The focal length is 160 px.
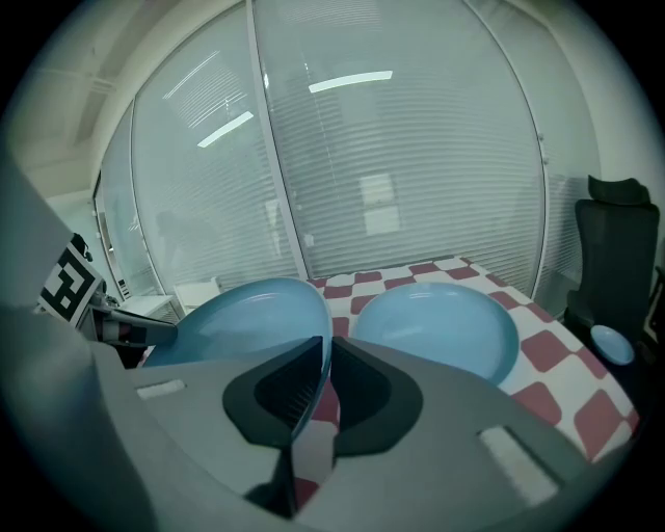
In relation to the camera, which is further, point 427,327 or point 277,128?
point 277,128

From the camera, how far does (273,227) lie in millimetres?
512

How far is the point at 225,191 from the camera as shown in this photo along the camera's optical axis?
18.80 inches

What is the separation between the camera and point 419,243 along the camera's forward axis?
1.568ft

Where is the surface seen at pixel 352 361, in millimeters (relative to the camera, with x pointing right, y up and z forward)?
(10, -55, 80)

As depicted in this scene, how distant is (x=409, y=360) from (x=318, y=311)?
0.325 ft

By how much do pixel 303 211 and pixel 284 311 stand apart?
388 mm

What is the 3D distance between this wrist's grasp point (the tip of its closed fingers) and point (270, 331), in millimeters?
85

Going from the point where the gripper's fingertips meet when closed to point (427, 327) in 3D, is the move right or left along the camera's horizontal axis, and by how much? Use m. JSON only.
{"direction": "right", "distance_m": 0.163}

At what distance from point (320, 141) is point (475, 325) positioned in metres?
0.575

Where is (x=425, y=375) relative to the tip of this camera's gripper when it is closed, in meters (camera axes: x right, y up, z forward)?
(0.048, 0.003, -0.051)

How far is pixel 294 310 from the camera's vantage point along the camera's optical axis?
166 millimetres

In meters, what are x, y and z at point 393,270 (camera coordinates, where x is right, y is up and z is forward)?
(0.181, -0.021, 0.463)

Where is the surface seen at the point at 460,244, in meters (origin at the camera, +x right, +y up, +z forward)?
(0.439, 0.066, 0.456)

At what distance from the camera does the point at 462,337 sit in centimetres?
19.0

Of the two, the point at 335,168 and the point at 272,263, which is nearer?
the point at 335,168

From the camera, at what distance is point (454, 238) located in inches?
17.85

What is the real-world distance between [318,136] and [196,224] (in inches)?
23.58

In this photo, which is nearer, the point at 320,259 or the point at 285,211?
the point at 285,211

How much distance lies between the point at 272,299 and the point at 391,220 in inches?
16.49

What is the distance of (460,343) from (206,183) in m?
0.858

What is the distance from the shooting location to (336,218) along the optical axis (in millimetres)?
485

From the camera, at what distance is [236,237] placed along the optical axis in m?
0.541

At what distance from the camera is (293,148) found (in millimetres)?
412

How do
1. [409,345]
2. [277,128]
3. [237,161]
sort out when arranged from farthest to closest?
[237,161] → [277,128] → [409,345]

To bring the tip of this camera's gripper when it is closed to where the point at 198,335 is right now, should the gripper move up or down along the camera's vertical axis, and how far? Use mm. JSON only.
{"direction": "down", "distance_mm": 42}

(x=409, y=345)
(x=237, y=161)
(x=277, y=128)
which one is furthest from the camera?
(x=237, y=161)
